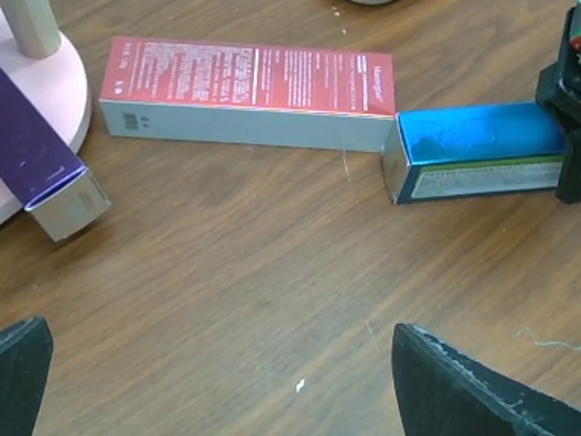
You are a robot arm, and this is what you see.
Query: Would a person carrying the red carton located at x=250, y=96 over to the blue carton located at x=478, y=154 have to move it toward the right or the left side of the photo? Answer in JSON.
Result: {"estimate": "right"}
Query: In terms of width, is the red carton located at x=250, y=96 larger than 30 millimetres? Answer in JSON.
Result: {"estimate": true}
